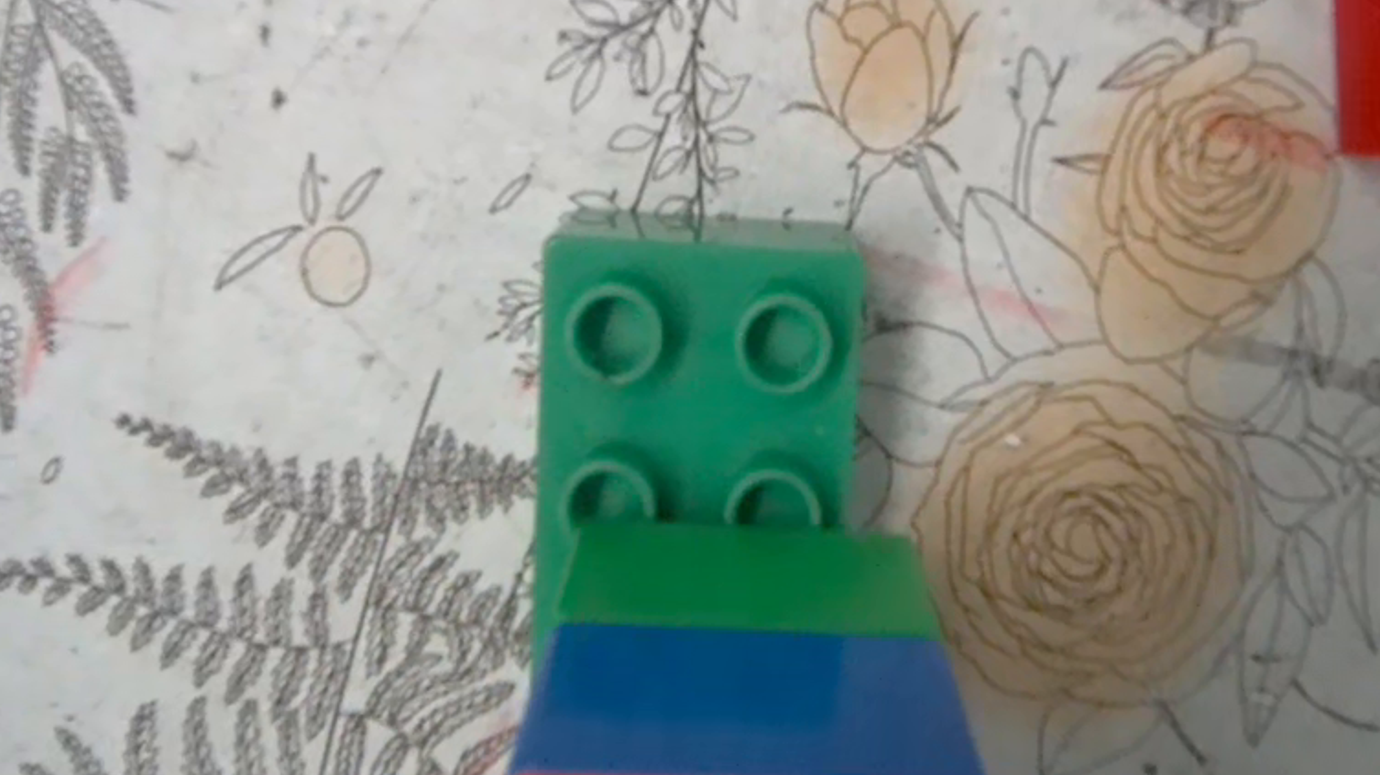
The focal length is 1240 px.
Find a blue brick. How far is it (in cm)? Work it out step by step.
Pixel: (646, 700)
Edges: (532, 696), (963, 714)
Span in the image = √((963 − 532)² + (714 − 696)²) = 431 px
Real span ≈ 3.1 cm
Distance from the camera = focal length × real span ÷ span in the image = 1240 × 3.1 ÷ 431 = 8.9 cm
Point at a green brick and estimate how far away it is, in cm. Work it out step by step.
Pixel: (695, 334)
Edges: (540, 425), (853, 435)
Span in the image = √((853 − 540)² + (435 − 425)²) = 313 px
Real span ≈ 3.1 cm
Distance from the camera = focal length × real span ÷ span in the image = 1240 × 3.1 ÷ 313 = 12.3 cm
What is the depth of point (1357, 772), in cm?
14.6
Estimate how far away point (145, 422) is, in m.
0.14
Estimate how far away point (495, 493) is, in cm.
14.3
